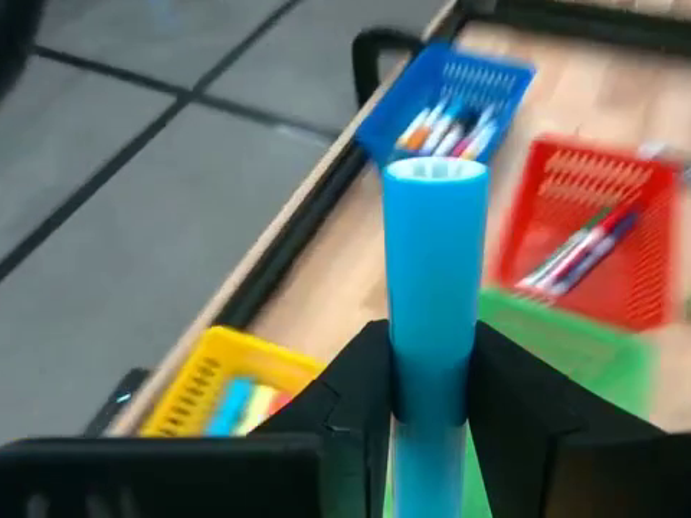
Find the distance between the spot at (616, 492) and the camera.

4.3cm.

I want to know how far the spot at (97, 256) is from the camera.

168.1cm.

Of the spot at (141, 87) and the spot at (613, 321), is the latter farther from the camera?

No.

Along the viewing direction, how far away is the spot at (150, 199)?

180.3cm.

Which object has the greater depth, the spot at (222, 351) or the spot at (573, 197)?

The spot at (573, 197).

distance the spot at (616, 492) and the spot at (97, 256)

185.8cm.

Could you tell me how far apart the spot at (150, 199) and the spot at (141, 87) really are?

76.8cm.

